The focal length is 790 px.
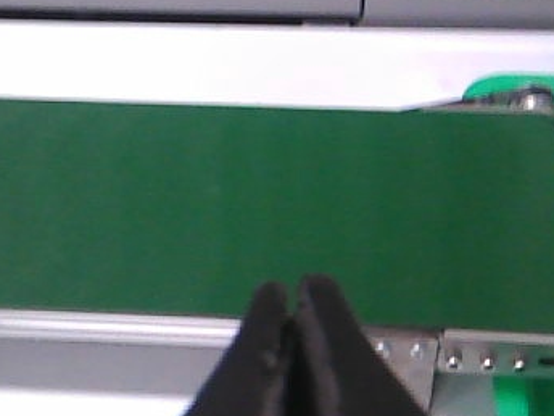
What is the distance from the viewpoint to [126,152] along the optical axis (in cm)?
43.3

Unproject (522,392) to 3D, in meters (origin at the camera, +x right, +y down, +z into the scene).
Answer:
(0.112, 0.083, 0.367)

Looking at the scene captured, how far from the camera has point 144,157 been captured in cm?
42.9

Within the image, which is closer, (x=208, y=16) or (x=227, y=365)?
(x=227, y=365)

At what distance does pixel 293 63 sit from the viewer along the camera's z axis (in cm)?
59.1

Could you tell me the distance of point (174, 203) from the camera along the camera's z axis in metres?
0.41

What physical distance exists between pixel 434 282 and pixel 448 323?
2.2 cm

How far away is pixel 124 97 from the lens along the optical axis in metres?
0.57

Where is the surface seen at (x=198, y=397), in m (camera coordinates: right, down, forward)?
(-0.008, 0.020, 0.086)

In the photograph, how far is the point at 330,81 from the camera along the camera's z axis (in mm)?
574

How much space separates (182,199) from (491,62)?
29.2 centimetres

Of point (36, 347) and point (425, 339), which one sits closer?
point (425, 339)

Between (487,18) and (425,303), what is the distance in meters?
0.33

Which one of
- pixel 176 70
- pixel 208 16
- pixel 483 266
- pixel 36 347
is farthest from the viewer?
pixel 208 16

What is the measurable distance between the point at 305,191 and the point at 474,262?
92 mm

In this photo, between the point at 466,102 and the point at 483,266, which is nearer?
the point at 483,266

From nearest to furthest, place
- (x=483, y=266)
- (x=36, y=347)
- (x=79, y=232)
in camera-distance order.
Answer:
1. (x=483, y=266)
2. (x=79, y=232)
3. (x=36, y=347)

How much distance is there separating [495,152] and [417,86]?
15.6cm

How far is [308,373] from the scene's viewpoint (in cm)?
9.1

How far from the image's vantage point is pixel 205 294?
0.37m

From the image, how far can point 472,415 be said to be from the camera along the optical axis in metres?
0.40

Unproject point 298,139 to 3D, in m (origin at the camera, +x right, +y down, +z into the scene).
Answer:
(0.012, -0.038, 0.434)

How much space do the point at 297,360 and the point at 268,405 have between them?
0.035 feet
